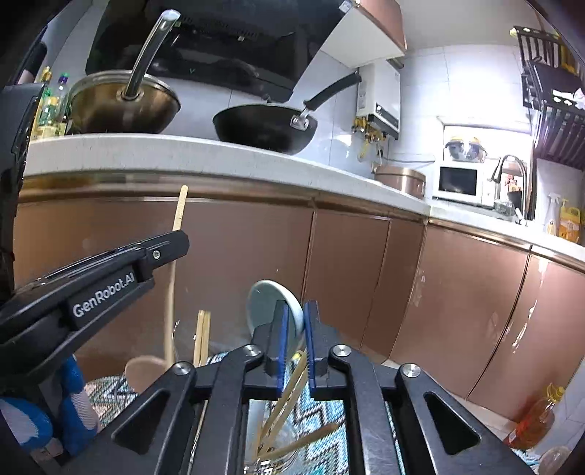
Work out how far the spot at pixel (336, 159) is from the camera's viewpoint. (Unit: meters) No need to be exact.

1.17

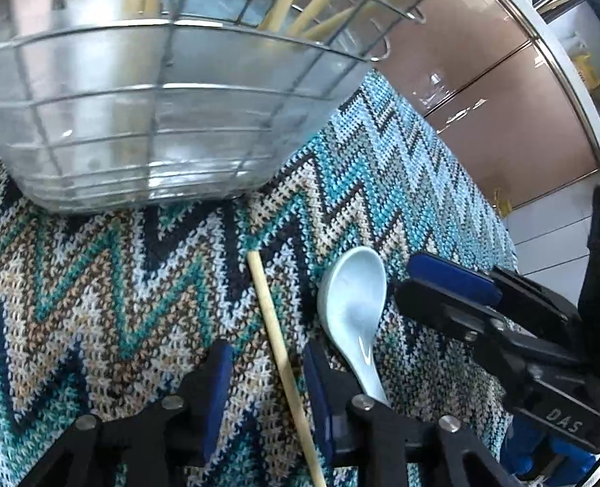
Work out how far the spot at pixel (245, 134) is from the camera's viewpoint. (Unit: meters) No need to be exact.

0.09

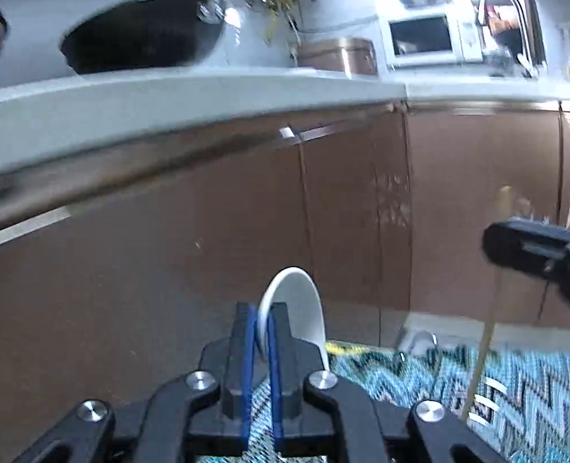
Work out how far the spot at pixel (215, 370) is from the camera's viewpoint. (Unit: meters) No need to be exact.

0.09

